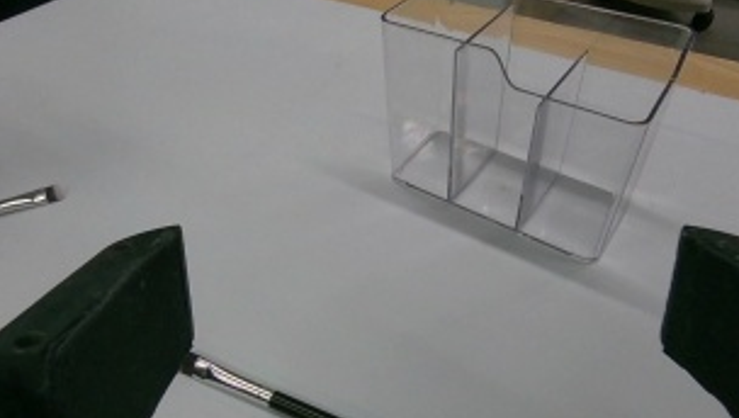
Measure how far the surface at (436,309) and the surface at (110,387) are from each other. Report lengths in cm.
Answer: 19.1 centimetres.
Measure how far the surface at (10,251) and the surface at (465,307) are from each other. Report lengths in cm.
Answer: 25.3 centimetres.
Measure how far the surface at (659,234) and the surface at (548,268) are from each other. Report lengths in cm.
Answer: 6.5 centimetres.
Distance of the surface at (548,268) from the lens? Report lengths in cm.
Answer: 26.2 centimetres.
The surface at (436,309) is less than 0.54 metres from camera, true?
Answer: Yes.
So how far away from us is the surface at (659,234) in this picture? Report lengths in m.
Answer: 0.272 metres.
